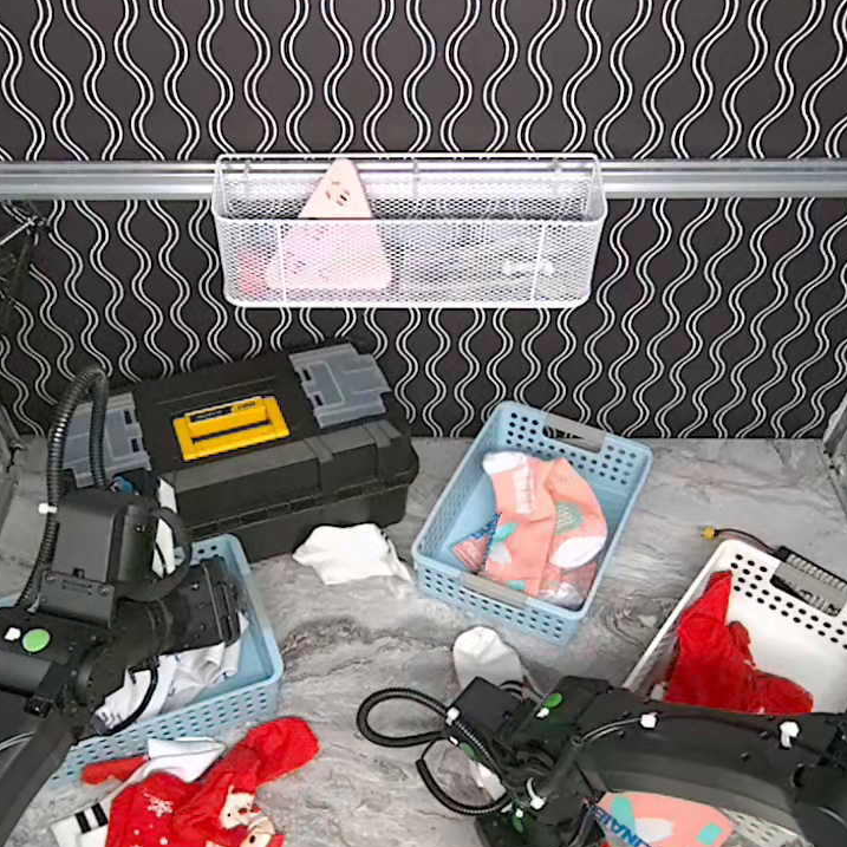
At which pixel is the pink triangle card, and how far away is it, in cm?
(334, 245), 88.2 cm
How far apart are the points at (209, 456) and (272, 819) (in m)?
0.39
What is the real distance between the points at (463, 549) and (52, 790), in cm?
53.9
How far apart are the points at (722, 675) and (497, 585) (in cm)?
25.3
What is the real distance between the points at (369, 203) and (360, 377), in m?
0.21
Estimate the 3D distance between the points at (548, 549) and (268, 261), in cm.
45.1
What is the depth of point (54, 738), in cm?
50.1
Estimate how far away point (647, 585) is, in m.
1.09
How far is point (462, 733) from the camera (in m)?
0.75
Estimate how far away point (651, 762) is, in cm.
57.7
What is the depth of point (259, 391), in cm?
102.1
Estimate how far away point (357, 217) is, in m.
0.91
